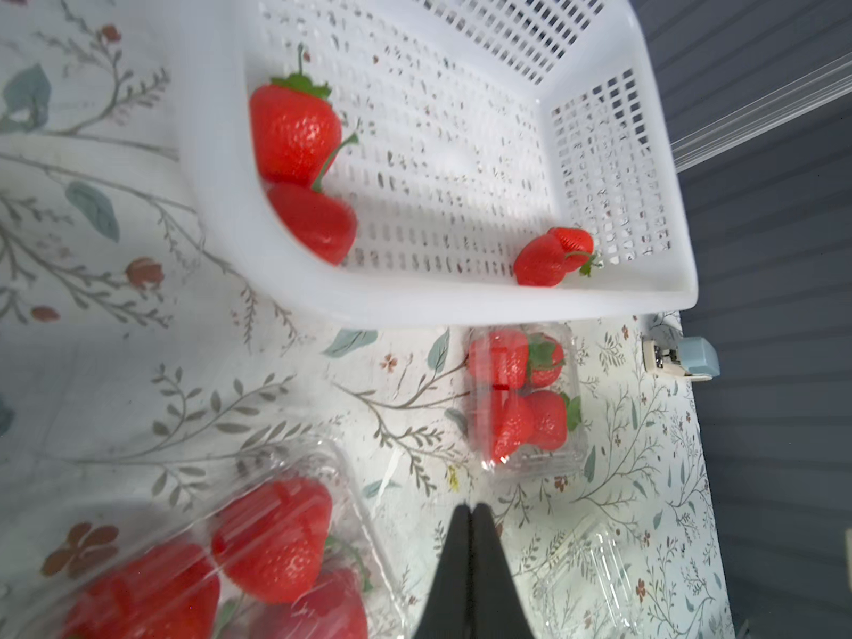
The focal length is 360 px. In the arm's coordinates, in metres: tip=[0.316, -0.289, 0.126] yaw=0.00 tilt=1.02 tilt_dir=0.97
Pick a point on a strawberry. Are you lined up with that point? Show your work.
Strawberry: pixel (269, 538)
Going straight down, the gripper lands at: (335, 492)
Offset right in the image ≈ -0.026 m
Offset up in the image ≈ -0.011 m
Image right, in the arm's axes = (cos(yaw), sin(yaw)) = (cos(0.00), sin(0.00)) = (1.000, 0.000)
Image up, in the arm's axes = (-sin(yaw), cos(yaw)) = (0.000, 1.000)
Move = offset right · image right + offset up · image up = -0.026 · (1.000, 0.000) + (-0.011) · (0.000, 1.000) = (-0.026, -0.011) m
Target = tip + move = (0.316, -0.289) + (-0.026, -0.011) = (0.290, -0.300) m
Distance to move = √((-0.026)² + (-0.011)²) = 0.028 m
Lined up (within 0.02 m)? 0.028 ≥ 0.02, so no
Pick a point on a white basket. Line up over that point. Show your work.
White basket: pixel (499, 98)
Going straight down, the gripper lands at: (335, 492)
Offset right in the image ≈ 0.123 m
Offset up in the image ≈ 0.304 m
Image right, in the arm's axes = (cos(yaw), sin(yaw)) = (cos(0.00), sin(0.00)) = (1.000, 0.000)
Image up, in the arm's axes = (-sin(yaw), cos(yaw)) = (0.000, 1.000)
Move = offset right · image right + offset up · image up = 0.123 · (1.000, 0.000) + 0.304 · (0.000, 1.000) = (0.123, 0.304) m
Target = tip + move = (0.316, -0.289) + (0.123, 0.304) = (0.439, 0.015) m
Distance to move = √(0.123² + 0.304²) = 0.328 m
Already lined up (within 0.02 m)? 0.328 ≥ 0.02, so no
